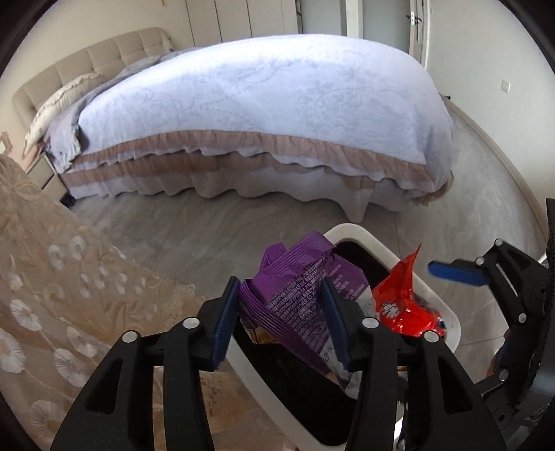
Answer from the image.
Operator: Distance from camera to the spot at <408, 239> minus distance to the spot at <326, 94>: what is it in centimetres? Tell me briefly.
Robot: It's 20.5 cm deeper.
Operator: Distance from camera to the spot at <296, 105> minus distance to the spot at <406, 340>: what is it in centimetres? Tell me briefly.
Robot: It's 32.0 cm deeper.
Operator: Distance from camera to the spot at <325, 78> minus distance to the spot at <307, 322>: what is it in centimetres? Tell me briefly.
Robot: It's 22.6 cm deeper.
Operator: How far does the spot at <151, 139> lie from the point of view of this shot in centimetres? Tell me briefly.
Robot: Roughly 52.7 cm from the viewpoint.
